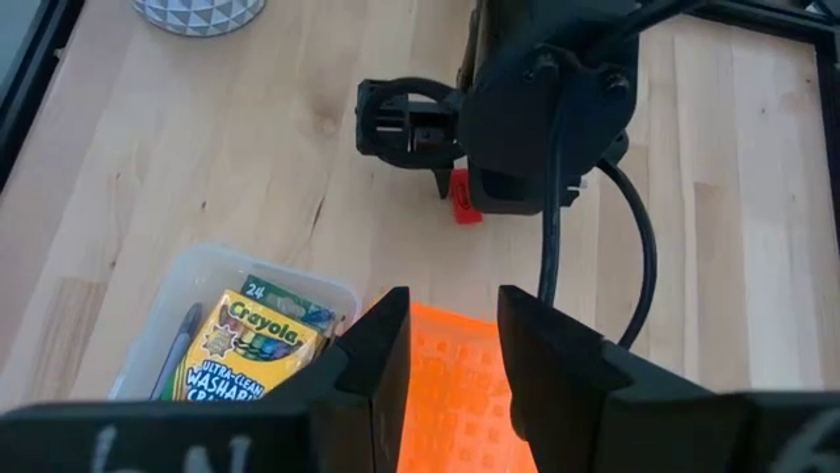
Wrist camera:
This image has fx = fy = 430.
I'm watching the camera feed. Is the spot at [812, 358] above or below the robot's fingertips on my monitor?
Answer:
below
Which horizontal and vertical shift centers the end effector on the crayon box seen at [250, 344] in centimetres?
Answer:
12.2 left, 10.8 down
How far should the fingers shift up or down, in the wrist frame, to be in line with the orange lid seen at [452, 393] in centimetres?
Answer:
16.2 down
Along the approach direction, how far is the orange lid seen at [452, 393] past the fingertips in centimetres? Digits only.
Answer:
15.8
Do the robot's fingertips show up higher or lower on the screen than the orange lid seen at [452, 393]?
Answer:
higher
